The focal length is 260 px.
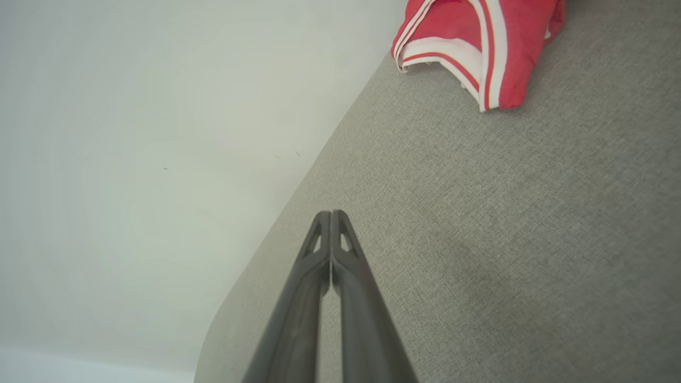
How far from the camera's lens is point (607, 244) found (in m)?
0.117

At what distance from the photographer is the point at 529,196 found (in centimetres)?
15.2

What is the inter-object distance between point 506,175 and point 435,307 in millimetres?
98

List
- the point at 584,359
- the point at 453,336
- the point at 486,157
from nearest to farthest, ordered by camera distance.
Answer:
the point at 584,359
the point at 453,336
the point at 486,157

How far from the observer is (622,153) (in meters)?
0.123

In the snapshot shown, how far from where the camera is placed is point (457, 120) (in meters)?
0.219

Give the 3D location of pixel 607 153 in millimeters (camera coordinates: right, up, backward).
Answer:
(137, 30, -128)

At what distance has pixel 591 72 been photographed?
0.148 m

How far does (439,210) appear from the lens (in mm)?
199

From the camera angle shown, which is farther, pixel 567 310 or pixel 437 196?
pixel 437 196

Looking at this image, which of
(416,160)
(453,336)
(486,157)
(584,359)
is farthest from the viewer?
(416,160)

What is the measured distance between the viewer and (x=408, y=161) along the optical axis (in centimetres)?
24.9

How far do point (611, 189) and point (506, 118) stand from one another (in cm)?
8.4

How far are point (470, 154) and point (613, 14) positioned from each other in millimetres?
116

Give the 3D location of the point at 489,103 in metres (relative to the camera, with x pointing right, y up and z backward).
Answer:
(0.097, 0.071, -0.169)

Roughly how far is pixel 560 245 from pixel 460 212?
0.062 m

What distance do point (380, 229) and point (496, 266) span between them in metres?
0.110

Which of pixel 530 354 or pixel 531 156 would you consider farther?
pixel 531 156

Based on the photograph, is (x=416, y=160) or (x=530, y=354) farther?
(x=416, y=160)

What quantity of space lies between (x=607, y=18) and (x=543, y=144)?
3.54 inches

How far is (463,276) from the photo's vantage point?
16.5 cm

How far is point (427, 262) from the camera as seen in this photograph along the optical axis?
0.190 m

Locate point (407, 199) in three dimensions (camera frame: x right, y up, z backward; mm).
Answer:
(59, 11, -231)
